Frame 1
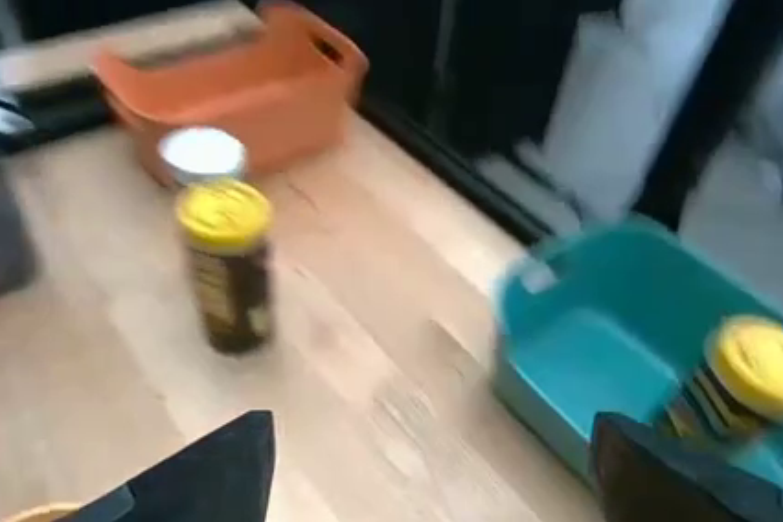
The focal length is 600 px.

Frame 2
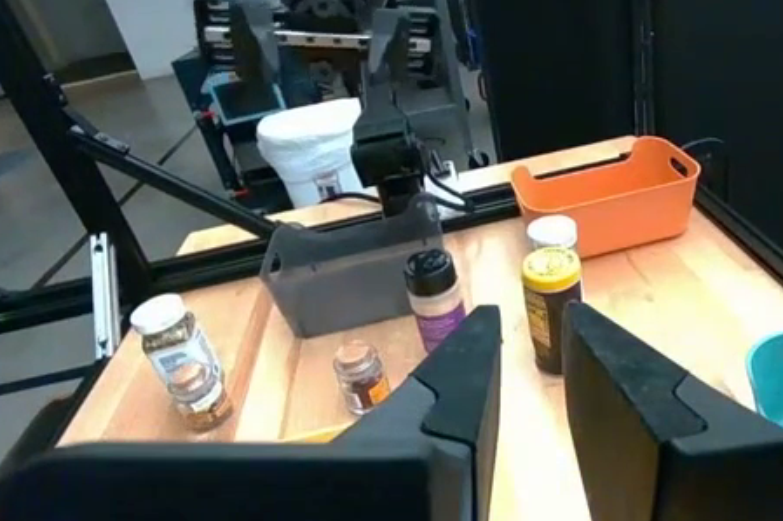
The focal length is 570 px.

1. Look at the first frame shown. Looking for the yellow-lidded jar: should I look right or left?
Left
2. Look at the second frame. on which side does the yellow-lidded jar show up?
Right
